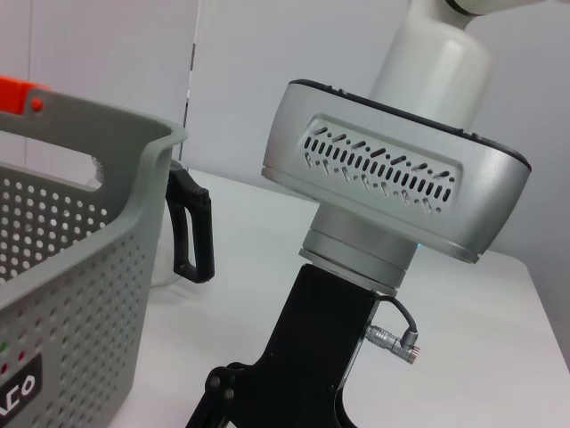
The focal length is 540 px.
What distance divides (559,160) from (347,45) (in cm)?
36.3

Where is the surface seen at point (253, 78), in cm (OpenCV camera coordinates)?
(-4.2, -22.7, 88.8)

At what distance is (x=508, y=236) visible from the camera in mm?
876

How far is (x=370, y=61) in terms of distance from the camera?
84.0 cm

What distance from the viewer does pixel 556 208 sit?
846mm

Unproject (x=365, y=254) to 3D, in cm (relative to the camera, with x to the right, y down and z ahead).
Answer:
(4.3, 1.8, 27.2)

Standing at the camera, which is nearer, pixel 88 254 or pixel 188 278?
pixel 88 254

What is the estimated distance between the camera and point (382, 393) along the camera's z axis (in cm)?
45.7

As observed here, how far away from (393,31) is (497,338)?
1.550 feet

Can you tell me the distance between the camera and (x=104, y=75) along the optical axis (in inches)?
32.01

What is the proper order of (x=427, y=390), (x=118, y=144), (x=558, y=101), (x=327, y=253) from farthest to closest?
(x=558, y=101), (x=427, y=390), (x=118, y=144), (x=327, y=253)

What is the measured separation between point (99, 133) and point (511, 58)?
2.127 ft

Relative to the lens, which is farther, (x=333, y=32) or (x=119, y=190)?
(x=333, y=32)

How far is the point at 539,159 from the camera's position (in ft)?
2.721

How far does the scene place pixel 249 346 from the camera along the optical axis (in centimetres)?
48.1

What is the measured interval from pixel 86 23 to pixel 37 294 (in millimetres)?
629

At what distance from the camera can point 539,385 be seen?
0.523 meters

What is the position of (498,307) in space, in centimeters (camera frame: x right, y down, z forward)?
(26.9, 11.0, 67.2)

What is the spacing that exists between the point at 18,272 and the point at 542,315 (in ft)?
1.945

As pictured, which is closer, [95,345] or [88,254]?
[88,254]

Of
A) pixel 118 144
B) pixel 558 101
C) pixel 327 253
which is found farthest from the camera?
pixel 558 101

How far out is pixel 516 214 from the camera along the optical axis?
2.829ft

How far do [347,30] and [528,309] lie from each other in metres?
0.475
